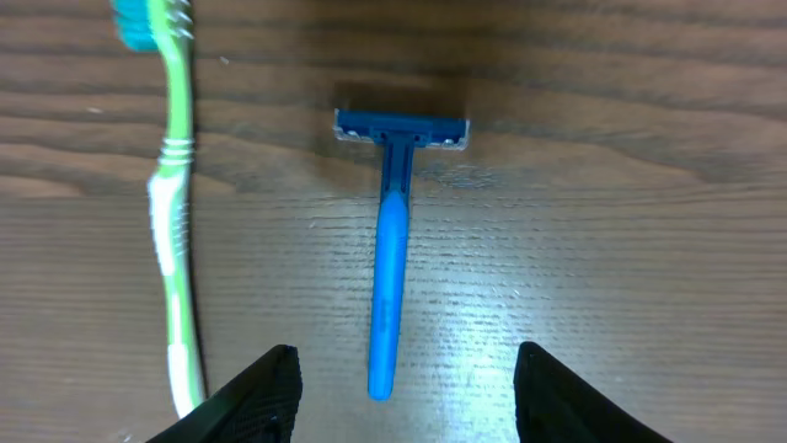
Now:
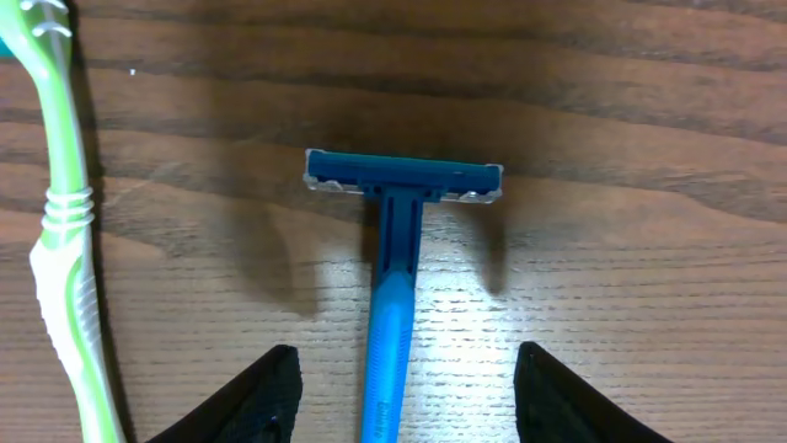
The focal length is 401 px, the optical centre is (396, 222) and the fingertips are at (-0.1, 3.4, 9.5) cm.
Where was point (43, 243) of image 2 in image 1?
[158, 173]
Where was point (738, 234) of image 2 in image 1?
[655, 179]
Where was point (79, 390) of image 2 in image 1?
[168, 291]
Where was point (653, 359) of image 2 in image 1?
[600, 285]
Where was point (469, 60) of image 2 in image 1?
[445, 50]
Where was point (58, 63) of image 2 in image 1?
[184, 54]
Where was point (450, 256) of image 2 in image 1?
[437, 193]
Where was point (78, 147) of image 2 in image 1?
[187, 110]
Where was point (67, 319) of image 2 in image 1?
[167, 231]
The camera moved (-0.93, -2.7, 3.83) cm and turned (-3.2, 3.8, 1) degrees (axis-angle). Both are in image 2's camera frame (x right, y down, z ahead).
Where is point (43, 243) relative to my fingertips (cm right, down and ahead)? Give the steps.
Match in image 1: (158, 173)
Lens distortion: small
Corrected for the turn = (158, 173) rotated by (3.2, -3.8, -1) degrees = (117, 152)
Disparity in y = 152 - 243 = -91 px
Pixels from centre = 152 - 222 = -70 px
Depth = (focal length * move down - pixels from centre * move ahead) / disparity = (401 * (-2.7) - (-70) * 3.83) / (-91) = (-1082.7 - (-268.1)) / (-91) = -814.6 / (-91) = 9.0 cm
Right of the camera ≈ -8.1 cm
Down from the camera ≈ 0.5 cm
Offset = (right, down, depth) - fingertips = (-8.1, 0.5, 9.0) - (-0.1, 3.4, 9.5) = (-8.0, -2.9, -0.5) cm
Would the fingertips close on that exact spot? no
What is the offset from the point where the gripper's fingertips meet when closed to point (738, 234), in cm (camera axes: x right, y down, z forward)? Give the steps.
Match in image 1: (655, 179)
Lens distortion: small
Corrected for the turn = (655, 179) rotated by (3.2, -3.8, -1) degrees = (620, 154)
Disparity in x = 620 - 738 = -118 px
Pixels from centre = 620 - 396 = 224 px
Depth = (focal length * move right - pixels from centre * move ahead) / disparity = (401 * (-0.93) - 224 * 3.83) / (-118) = (-372.93 - 857.92) / (-118) = -1230.85 / (-118) = 10.4 cm
Right of the camera = (x - centre x) * depth / focal length = (738 - 396) * 10.4 / 401 = 8.9 cm
Down from the camera = (y - centre y) * depth / focal length = (234 - 222) * 10.4 / 401 = 0.3 cm
Offset = (right, down, depth) - fingertips = (8.9, 0.3, 10.4) - (-0.1, 3.4, 9.5) = (9.0, -3.1, 0.9) cm
Would the fingertips close on that exact spot? no
